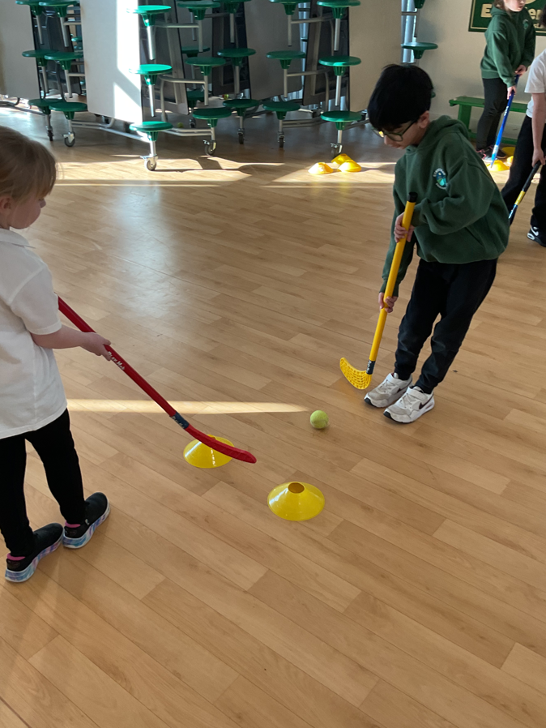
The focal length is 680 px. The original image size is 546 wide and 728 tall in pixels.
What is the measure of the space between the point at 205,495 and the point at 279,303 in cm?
126

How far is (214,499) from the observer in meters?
1.94

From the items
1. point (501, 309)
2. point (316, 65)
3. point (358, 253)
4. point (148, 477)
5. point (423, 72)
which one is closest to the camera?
point (423, 72)

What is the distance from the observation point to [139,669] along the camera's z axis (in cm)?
147

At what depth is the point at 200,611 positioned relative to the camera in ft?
5.25

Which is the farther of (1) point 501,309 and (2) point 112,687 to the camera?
(1) point 501,309

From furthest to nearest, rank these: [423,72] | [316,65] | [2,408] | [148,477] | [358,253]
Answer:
[316,65] > [358,253] > [148,477] > [423,72] > [2,408]

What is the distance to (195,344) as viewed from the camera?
2.70 metres

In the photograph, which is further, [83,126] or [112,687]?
[83,126]

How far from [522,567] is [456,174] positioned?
101cm

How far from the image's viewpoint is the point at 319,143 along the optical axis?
17.7ft

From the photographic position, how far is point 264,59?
18.0 feet

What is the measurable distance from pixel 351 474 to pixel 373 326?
38.1 inches

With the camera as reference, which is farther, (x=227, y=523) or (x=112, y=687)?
(x=227, y=523)

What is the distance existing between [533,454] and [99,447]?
1.35 meters

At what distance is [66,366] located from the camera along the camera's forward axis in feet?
8.38

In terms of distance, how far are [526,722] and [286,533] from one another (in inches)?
27.9

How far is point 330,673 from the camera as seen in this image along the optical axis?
4.80 ft

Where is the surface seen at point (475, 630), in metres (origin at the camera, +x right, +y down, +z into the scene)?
(0.47, 0.61, 1.56)

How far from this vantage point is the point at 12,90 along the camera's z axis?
5812 millimetres

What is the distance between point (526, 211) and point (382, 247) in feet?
3.40

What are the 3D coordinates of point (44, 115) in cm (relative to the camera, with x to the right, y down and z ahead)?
(-184, -200, 553)

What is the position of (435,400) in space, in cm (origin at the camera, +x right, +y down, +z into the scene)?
(56, 12, 237)
